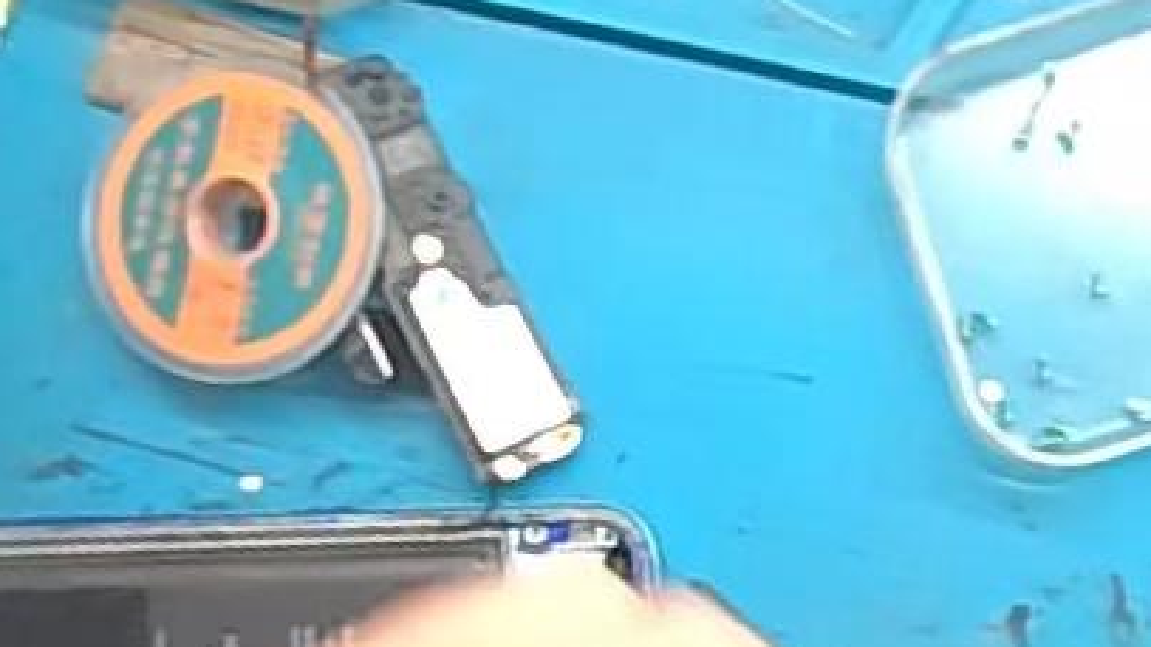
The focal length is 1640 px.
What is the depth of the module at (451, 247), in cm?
24.3
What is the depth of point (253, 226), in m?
0.234
